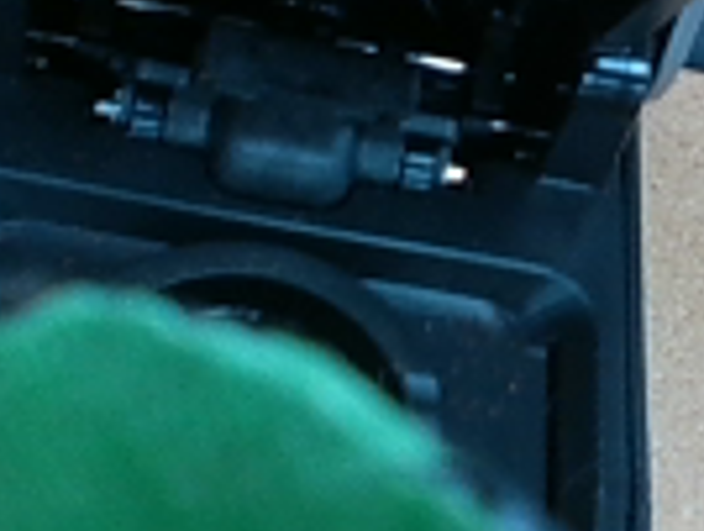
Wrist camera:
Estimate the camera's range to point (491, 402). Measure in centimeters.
24.6 cm.
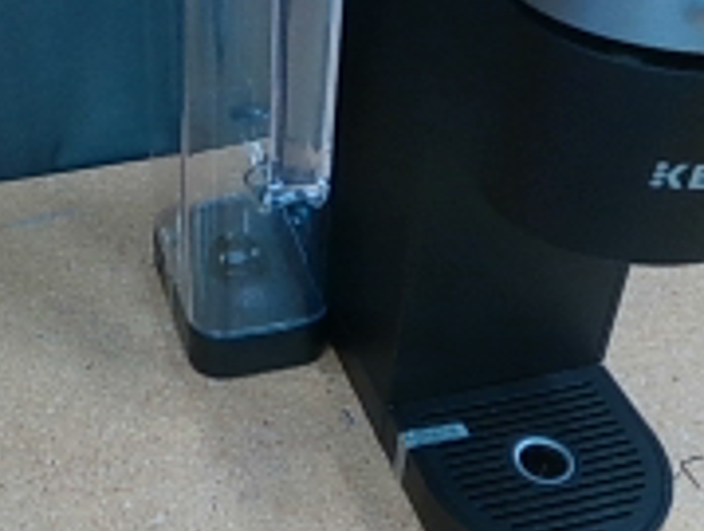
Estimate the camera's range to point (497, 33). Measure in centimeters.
41.4 cm.
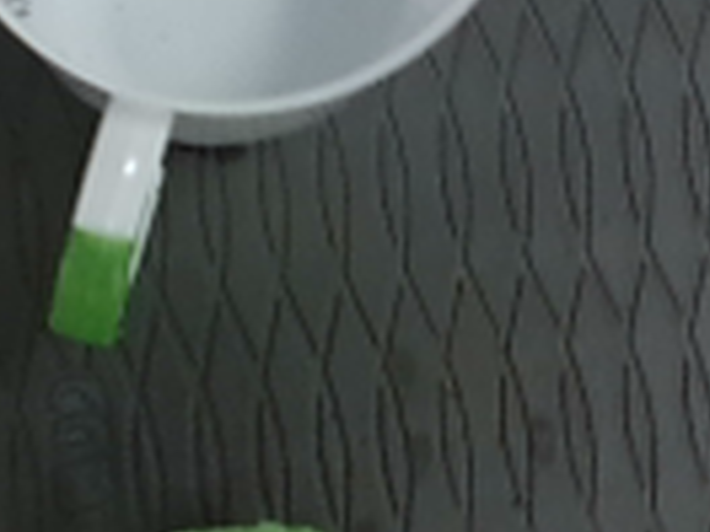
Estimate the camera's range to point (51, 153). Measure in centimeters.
26.4 cm.
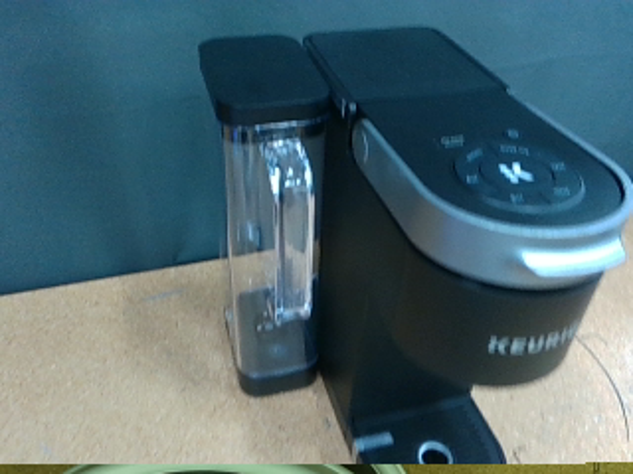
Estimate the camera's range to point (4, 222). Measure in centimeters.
63.2 cm.
